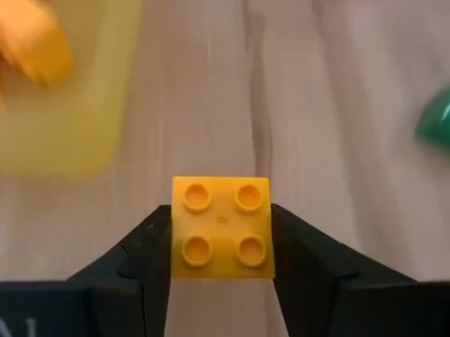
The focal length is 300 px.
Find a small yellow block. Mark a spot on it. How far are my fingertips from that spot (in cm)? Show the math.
Where the fingertips would meet: at (217, 224), depth ≈ 11.0 cm
Small yellow block: at (221, 227), depth ≈ 9.4 cm
Forward = object depth - fingertip depth = 9.4 - 11.0 = -1.6 cm
Right of the fingertips ≈ 0.0 cm
Down from the fingertips ≈ -0.2 cm
Straight-line distance = √(forward² + right² + down²) = √((-1.6)² + 0.0² + (-0.2)²) = 1.6 cm
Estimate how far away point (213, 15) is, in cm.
19.9
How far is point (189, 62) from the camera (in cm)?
18.2
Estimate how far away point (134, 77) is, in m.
0.174
